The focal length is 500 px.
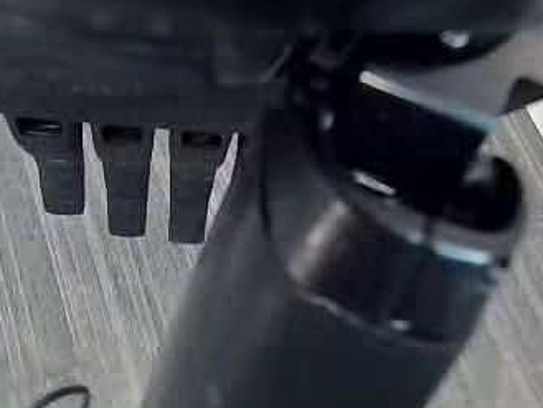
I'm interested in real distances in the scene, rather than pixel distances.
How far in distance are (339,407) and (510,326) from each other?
0.704m

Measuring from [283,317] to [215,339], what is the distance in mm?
13

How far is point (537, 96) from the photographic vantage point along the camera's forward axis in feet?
0.218

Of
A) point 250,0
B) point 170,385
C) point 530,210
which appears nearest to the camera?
point 250,0

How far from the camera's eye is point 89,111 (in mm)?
91

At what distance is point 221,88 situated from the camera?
73 mm

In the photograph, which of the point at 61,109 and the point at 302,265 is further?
the point at 61,109

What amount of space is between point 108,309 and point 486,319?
0.507 m

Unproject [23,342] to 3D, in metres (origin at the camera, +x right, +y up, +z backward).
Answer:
(-0.354, -0.197, -0.669)

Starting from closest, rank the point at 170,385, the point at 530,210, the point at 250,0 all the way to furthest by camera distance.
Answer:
1. the point at 250,0
2. the point at 170,385
3. the point at 530,210

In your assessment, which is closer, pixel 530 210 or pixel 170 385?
pixel 170 385

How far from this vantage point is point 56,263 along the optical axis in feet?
2.317

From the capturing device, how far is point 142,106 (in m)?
0.091

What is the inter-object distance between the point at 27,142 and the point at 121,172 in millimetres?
24

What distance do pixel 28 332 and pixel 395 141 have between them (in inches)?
29.14

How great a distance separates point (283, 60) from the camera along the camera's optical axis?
5.7 cm

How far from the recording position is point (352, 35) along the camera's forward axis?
2.14 inches

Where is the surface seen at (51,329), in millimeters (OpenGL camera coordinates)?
(-315, -179, -676)

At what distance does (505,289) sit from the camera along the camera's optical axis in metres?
0.704

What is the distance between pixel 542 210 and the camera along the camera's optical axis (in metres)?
0.744

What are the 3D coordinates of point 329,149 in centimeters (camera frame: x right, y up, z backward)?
(0.6, 0.6, -5.6)

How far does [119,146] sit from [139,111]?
0.024 metres

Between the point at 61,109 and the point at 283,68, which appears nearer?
the point at 283,68
